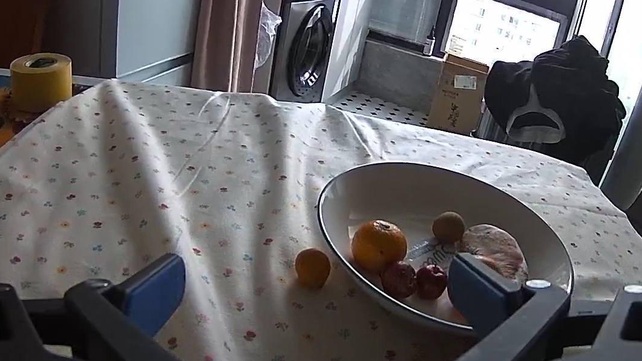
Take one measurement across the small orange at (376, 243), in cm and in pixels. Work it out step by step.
Physical size: about 3.4 cm
Opposite edges: (365, 223), (388, 264)
Size in the image = sqrt((388 - 365)^2 + (264 - 223)^2) = 47 px
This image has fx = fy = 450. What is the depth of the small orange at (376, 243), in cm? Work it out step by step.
Depth = focal length * physical size / size in the image = 450 * 3.4 / 47 = 32.6 cm
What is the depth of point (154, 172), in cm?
37.0
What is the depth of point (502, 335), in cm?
7.4
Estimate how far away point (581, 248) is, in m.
0.403
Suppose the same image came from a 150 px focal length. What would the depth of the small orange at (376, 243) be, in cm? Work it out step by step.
Depth = focal length * physical size / size in the image = 150 * 3.4 / 47 = 10.9 cm
